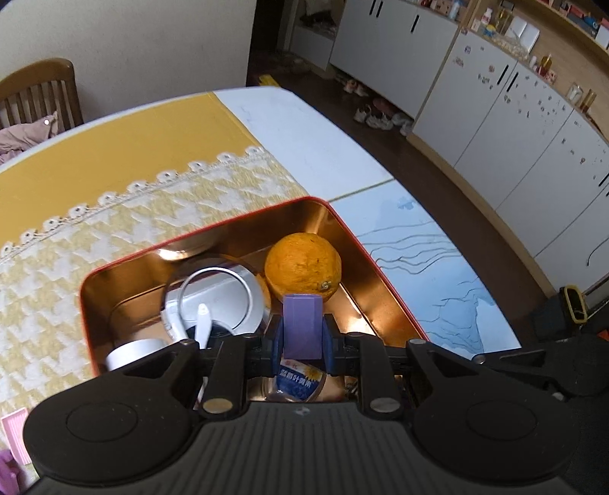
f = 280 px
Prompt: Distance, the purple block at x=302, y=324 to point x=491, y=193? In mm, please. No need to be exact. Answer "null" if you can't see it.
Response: 1855

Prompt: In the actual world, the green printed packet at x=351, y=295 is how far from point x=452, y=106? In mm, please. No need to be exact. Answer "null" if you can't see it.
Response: null

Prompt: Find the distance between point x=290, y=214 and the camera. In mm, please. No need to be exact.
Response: 211

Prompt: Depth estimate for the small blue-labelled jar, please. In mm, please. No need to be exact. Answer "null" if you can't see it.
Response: 170

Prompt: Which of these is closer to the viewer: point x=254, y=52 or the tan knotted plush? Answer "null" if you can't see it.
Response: null

